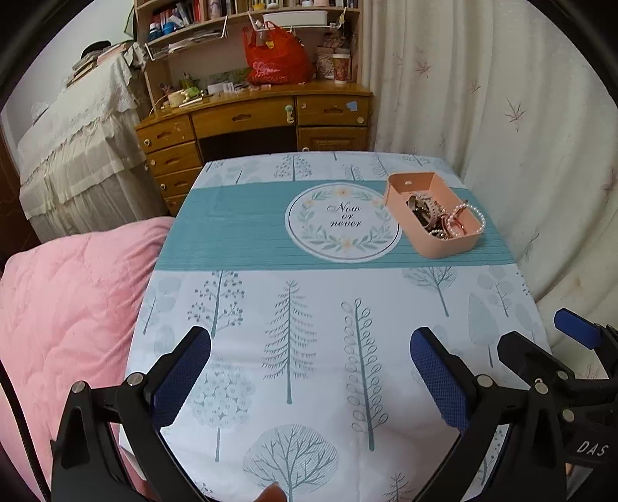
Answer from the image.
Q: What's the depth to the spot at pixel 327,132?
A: About 99.9 centimeters.
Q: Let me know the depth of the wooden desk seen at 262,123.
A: About 94.3 centimeters.
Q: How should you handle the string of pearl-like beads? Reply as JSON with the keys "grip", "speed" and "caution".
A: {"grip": "gentle pinch", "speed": "slow", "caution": "lift it without tugging, as the string could snag or break"}
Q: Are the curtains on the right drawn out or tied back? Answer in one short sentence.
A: The curtains are drawn out and hanging down.
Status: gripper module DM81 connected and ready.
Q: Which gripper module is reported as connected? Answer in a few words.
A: Module DM81
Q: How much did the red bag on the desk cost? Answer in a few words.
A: Can't tell from the photo.
